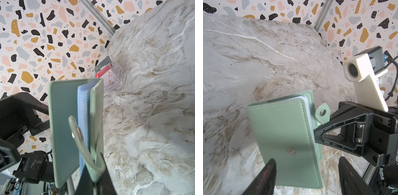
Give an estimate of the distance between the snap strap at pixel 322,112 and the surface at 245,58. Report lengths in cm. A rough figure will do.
34 cm.
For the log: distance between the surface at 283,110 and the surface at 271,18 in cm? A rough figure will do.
59 cm.
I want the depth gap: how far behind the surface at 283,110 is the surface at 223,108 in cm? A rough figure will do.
15 cm.
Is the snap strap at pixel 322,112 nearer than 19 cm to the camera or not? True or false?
True.
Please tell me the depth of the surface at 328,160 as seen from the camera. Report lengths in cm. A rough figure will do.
32 cm.
